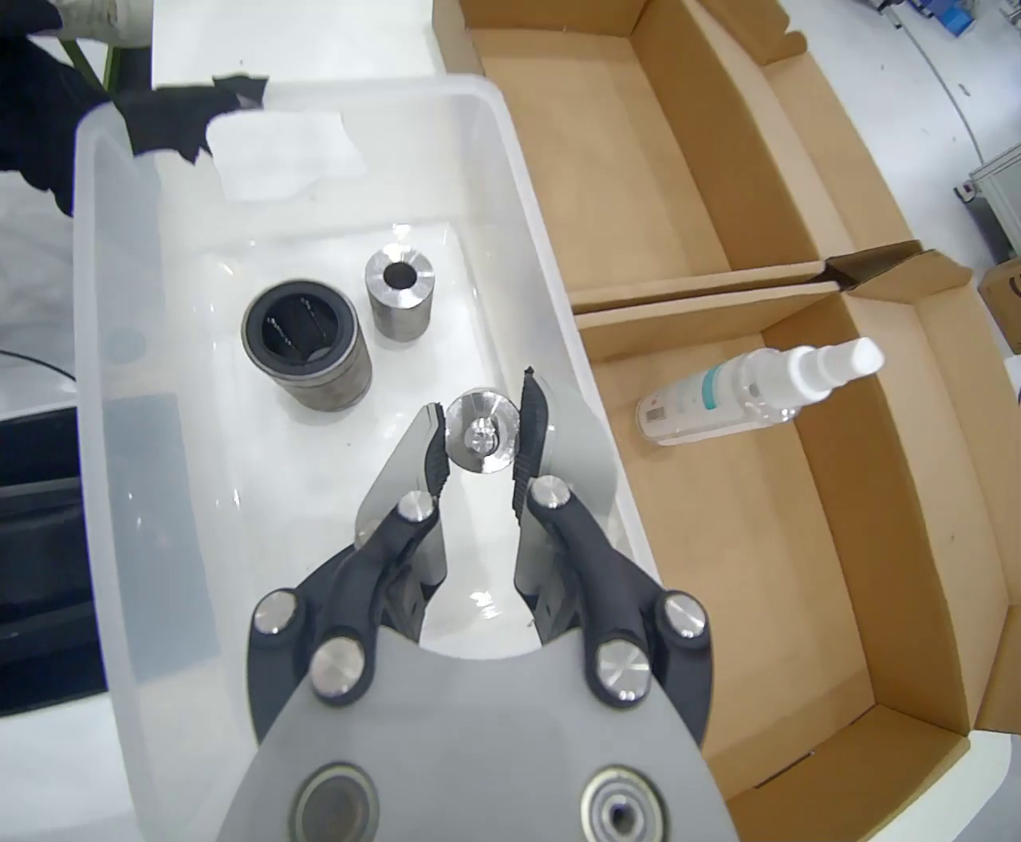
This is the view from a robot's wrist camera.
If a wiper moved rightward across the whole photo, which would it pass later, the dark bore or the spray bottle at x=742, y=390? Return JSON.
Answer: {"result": "the spray bottle"}
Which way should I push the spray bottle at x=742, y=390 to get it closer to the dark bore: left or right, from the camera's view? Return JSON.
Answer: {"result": "left"}
